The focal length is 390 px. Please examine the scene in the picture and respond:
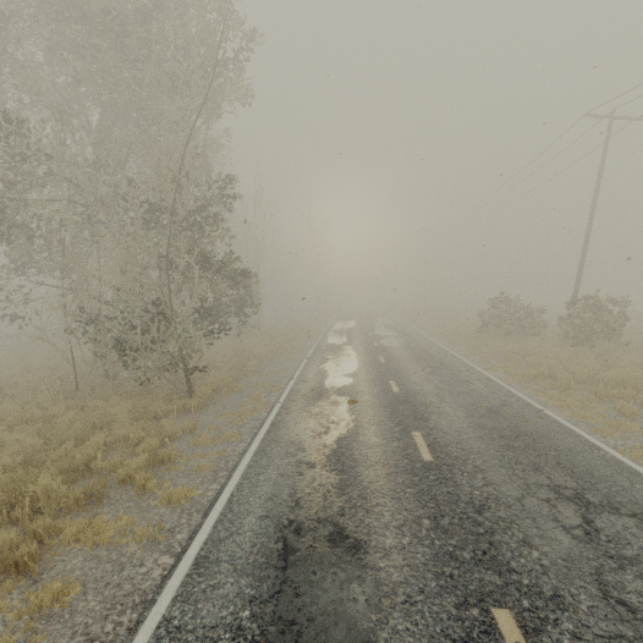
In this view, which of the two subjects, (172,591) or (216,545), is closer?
(172,591)

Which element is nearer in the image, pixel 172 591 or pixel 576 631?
pixel 576 631

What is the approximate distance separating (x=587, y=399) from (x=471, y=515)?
861 cm

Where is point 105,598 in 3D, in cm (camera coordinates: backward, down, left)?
(-447, 339, 264)

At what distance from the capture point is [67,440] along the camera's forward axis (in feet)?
30.4

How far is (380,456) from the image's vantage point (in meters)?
7.72

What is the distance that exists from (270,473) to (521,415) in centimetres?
670

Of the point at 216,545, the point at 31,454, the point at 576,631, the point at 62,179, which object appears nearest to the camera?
the point at 576,631

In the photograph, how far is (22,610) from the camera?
4230mm

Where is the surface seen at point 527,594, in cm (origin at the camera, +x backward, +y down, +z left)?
(-421, 292, -217)

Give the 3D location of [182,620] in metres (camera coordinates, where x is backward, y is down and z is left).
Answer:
(-3.95, 3.20, 1.48)

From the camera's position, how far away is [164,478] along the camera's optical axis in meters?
7.52

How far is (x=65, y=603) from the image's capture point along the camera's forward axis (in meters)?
4.39

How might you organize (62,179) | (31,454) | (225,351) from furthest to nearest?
(225,351), (62,179), (31,454)

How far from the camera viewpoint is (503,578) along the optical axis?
443cm

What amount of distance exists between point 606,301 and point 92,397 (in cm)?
2266

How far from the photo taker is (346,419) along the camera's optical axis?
9974mm

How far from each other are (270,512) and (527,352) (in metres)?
16.3

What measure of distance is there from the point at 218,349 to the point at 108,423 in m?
12.7

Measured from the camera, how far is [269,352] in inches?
904

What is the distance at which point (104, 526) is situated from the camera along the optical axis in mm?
5635
